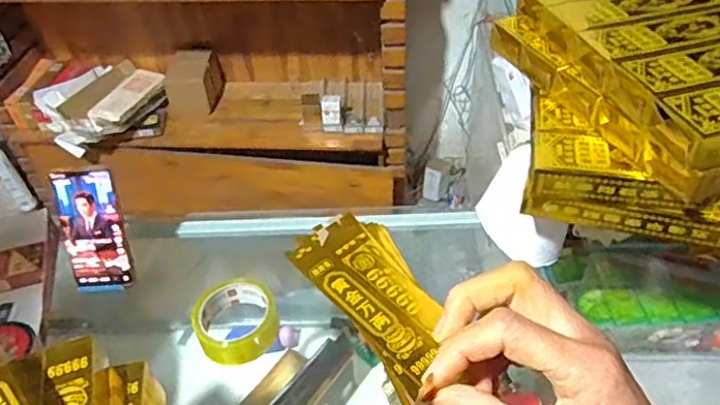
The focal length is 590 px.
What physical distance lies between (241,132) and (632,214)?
130.9 cm

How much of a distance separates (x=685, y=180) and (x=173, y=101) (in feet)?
4.77

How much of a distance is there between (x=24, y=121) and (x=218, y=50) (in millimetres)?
581

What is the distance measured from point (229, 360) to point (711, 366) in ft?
2.42

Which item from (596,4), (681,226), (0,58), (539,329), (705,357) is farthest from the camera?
(0,58)

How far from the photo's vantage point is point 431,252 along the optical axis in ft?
5.77

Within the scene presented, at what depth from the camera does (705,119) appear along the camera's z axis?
47.9 centimetres

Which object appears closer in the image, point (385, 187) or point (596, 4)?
point (596, 4)

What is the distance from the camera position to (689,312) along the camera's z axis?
0.85 meters

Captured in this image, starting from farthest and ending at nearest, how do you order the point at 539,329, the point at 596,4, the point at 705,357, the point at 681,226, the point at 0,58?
1. the point at 0,58
2. the point at 705,357
3. the point at 596,4
4. the point at 681,226
5. the point at 539,329

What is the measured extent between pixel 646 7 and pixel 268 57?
1293mm

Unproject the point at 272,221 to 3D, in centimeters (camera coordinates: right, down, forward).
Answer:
(-12.1, 2.6, 80.8)

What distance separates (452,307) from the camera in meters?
0.27

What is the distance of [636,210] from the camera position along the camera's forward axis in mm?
559

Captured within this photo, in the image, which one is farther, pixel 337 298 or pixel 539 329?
pixel 337 298

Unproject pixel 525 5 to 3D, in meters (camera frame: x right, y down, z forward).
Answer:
(0.194, -0.232, 0.689)

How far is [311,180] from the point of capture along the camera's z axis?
165.5cm

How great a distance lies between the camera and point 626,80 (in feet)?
1.79

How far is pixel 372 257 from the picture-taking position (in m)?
0.69

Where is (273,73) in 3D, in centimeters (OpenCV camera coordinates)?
(-26.4, -39.3, 178.8)

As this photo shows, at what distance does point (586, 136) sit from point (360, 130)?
42.94 inches

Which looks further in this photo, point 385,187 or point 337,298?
point 385,187

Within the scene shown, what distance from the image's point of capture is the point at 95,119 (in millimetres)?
1589
